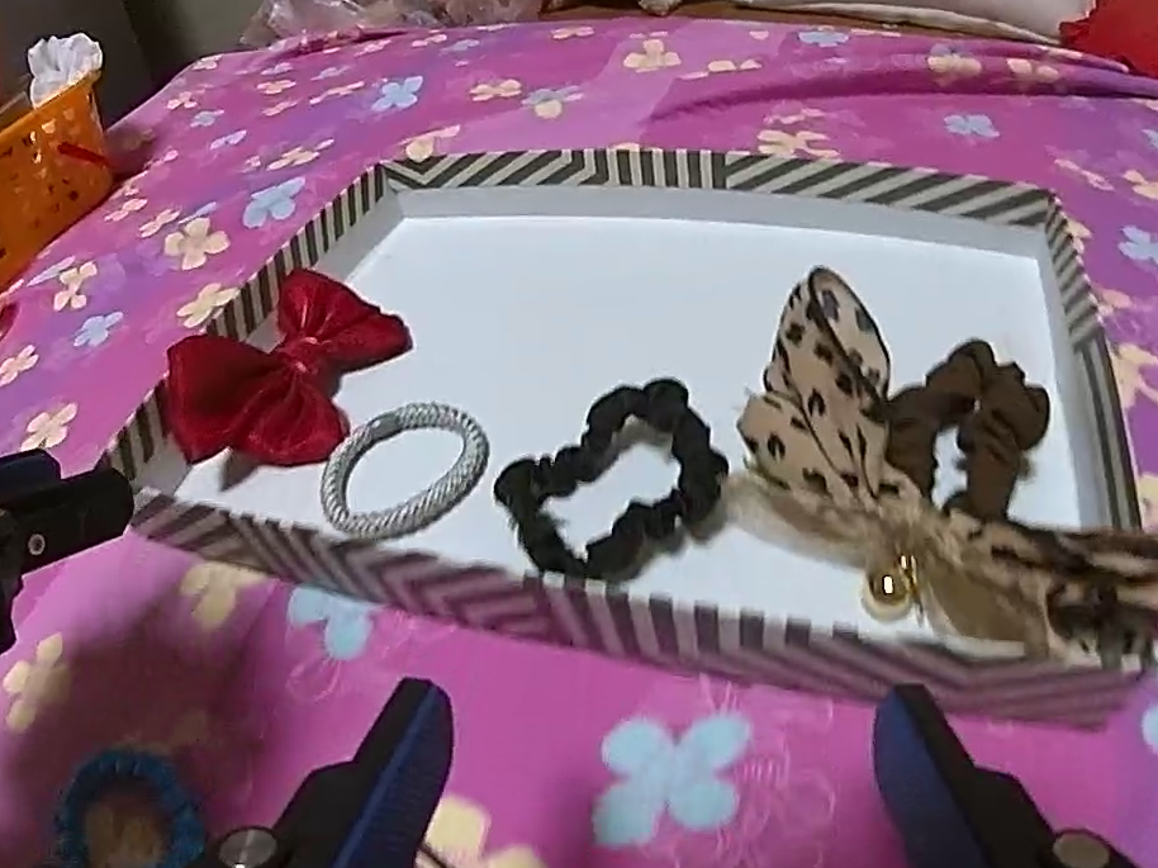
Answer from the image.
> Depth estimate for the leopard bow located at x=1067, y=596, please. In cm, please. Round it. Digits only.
16
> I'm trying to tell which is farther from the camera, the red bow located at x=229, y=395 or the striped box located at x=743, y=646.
red bow
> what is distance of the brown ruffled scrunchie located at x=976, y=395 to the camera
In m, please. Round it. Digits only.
0.23
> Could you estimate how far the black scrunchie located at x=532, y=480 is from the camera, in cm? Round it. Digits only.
23
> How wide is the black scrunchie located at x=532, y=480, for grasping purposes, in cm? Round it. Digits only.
6
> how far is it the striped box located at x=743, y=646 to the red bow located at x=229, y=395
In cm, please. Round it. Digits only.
21
